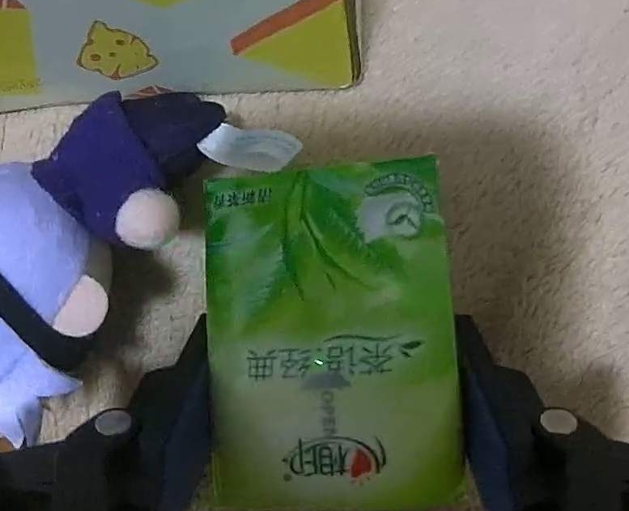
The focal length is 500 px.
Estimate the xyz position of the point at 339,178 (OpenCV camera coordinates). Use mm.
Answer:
(5, -16, 103)

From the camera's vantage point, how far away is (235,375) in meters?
0.098

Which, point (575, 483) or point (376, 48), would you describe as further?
point (376, 48)

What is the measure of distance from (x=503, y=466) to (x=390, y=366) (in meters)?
0.030

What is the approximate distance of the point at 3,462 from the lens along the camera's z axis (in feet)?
0.236

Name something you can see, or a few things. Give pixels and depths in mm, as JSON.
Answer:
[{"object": "green tissue pack", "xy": [332, 333], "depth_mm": 96}]

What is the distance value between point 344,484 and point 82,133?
9.8 centimetres

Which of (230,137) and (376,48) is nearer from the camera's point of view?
(230,137)

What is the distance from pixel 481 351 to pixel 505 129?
65 millimetres

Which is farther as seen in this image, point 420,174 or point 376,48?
point 376,48

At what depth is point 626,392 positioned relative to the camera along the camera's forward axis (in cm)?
11.1

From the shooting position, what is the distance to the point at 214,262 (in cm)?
10.4

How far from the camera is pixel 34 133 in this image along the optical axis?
0.149 meters

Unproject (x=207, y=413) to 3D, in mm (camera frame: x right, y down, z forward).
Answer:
(-22, 32, 96)

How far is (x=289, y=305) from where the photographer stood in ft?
0.324

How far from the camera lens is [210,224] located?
0.348 feet

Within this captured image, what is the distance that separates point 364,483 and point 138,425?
0.044 meters

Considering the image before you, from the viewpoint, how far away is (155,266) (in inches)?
5.30
